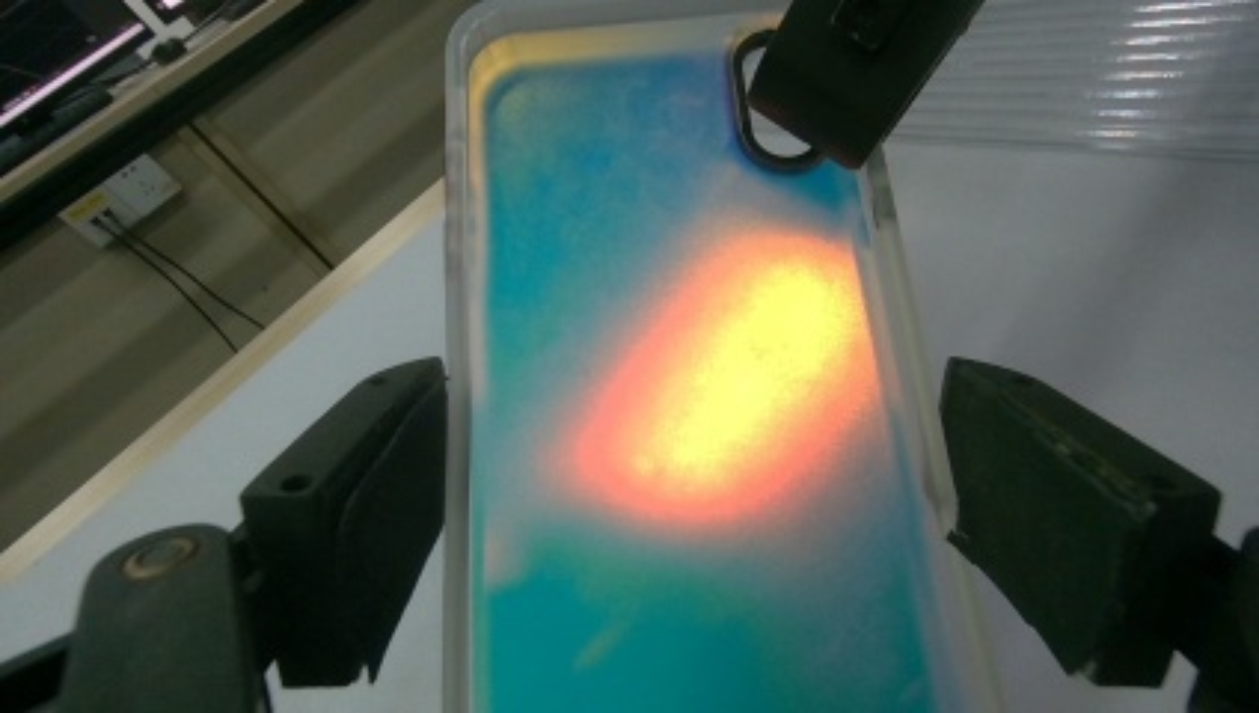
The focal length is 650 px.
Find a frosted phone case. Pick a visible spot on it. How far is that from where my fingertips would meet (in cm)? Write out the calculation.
Where the fingertips would meet: pixel (685, 399), depth ≈ 11.4 cm
Frosted phone case: pixel (693, 571), depth ≈ 8.2 cm
Forward = object depth - fingertip depth = 8.2 - 11.4 = -3.2 cm
Right of the fingertips ≈ -0.2 cm
Down from the fingertips ≈ 2.0 cm
Distance = √(forward² + right² + down²) = √((-3.2)² + (-0.2)² + 2.0²) = 3.8 cm
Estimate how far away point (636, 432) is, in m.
0.086
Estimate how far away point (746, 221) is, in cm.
9.4
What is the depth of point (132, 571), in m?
0.060
